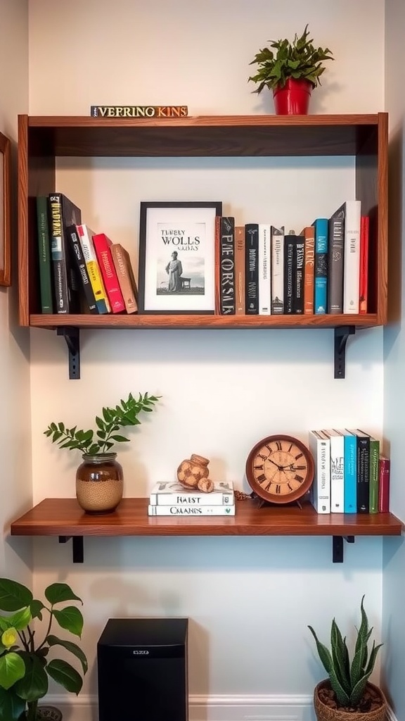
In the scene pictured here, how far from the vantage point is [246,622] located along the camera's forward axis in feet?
5.75

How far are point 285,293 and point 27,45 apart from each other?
107 cm

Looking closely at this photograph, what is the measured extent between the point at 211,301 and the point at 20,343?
58 centimetres

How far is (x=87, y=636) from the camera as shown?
69.3 inches

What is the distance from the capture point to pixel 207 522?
1.51 metres

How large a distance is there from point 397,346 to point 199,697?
1.23 meters

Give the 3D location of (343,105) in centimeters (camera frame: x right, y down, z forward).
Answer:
(42, -76, 169)

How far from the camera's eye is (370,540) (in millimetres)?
1740

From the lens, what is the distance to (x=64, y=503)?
1.71 metres

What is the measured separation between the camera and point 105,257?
1521 millimetres

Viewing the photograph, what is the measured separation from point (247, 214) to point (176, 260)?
292mm

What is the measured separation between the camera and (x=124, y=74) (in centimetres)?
170

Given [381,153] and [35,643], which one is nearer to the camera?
[381,153]

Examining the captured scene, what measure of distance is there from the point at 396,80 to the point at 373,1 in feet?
1.02

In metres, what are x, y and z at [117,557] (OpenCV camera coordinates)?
(-0.26, 0.61, 1.75)

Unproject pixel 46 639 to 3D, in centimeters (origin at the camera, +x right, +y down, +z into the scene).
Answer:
(-41, 73, 147)

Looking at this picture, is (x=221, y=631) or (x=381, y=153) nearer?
(x=381, y=153)

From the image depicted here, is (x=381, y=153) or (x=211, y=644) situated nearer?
(x=381, y=153)

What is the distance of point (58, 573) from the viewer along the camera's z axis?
69.4 inches

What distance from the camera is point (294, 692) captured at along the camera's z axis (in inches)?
69.2

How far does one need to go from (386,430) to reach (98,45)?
1439mm
